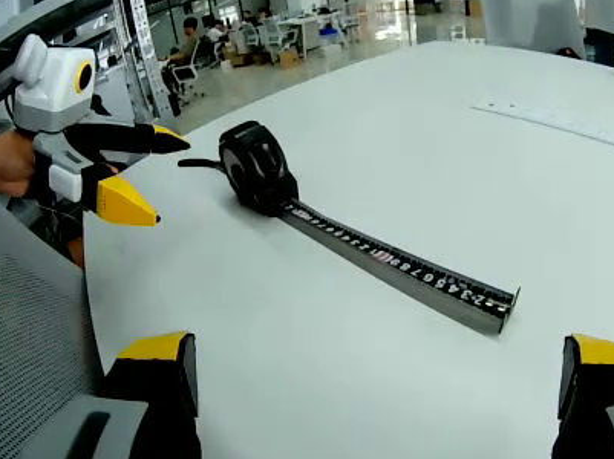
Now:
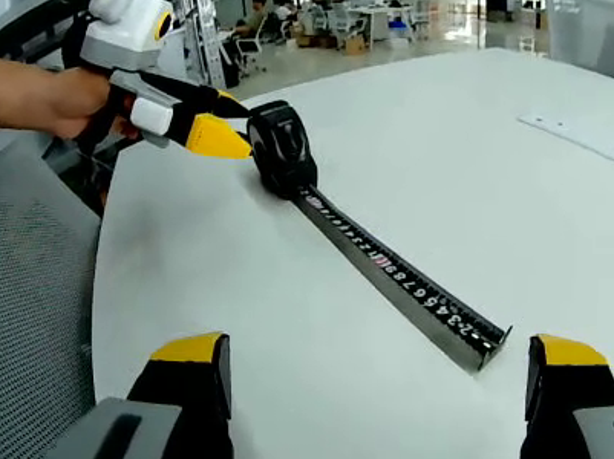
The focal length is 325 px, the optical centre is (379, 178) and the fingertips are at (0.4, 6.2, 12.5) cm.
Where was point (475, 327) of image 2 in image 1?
[487, 296]
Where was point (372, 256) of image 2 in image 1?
[374, 254]
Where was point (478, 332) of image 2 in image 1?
[491, 300]
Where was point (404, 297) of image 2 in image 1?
[416, 284]
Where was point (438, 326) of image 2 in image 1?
[453, 303]
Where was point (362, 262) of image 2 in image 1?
[364, 261]
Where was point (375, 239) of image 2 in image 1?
[372, 238]
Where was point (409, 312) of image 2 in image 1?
[423, 297]
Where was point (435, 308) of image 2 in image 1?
[446, 288]
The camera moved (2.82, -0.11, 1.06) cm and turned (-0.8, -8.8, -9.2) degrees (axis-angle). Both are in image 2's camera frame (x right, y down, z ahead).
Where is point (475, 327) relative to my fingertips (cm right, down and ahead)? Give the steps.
Same point in image 1: (487, 296)
Lens distortion: noticeable, but triangulation still works here
Corrected for the turn = (487, 296) rotated by (0.8, 8.8, 9.2) degrees = (523, 319)
Disparity in x = 523 - 475 = 48 px
Pixels from centre = 523 - 379 = 144 px
Depth = (focal length * move right - pixels from centre * move ahead) / disparity = (325 * 2.82 - 144 * 1.06) / 48 = (916.5 - 152.64) / 48 = 763.86 / 48 = 15.9 cm
Right of the camera: about 5.3 cm
Down from the camera: about 8.1 cm
Offset = (right, down, depth) - fingertips = (5.3, 8.1, 15.9) - (0.4, 6.2, 12.5) = (4.9, 1.9, 3.4) cm
Would the fingertips close on that exact spot? no
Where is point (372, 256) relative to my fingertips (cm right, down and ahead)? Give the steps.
Same point in image 1: (374, 254)
Lens distortion: small
Corrected for the turn = (374, 254) rotated by (0.8, 8.8, 9.2) degrees = (412, 252)
Disparity in x = 412 - 372 = 40 px
Pixels from centre = 412 - 379 = 33 px
Depth = (focal length * move right - pixels from centre * move ahead) / disparity = (325 * 2.82 - 33 * 1.06) / 40 = (916.5 - 34.98) / 40 = 881.52 / 40 = 22.0 cm
Right of the camera = (x - centre x) * depth / focal length = (372 - 379) * 22.0 / 325 = -0.5 cm
Down from the camera = (y - centre y) * depth / focal length = (256 - 178) * 22.0 / 325 = 5.3 cm
Offset = (right, down, depth) - fingertips = (-0.5, 5.3, 22.0) - (0.4, 6.2, 12.5) = (-0.9, -0.9, 9.5) cm
Would the fingertips close on that exact spot? no
